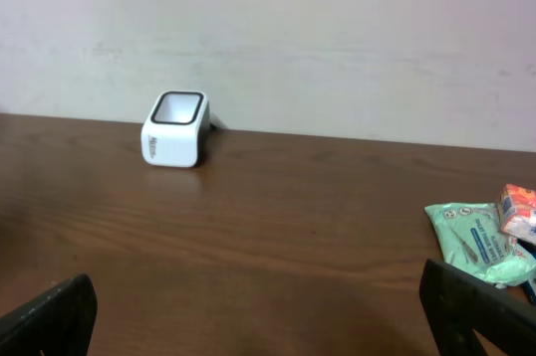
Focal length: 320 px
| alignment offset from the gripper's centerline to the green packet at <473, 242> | Right by 22.5cm, down by 12.2cm. |
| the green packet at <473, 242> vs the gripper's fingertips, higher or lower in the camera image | Higher. |
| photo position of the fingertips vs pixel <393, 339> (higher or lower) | Higher. |
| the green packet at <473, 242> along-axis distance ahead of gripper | 19.6cm. |
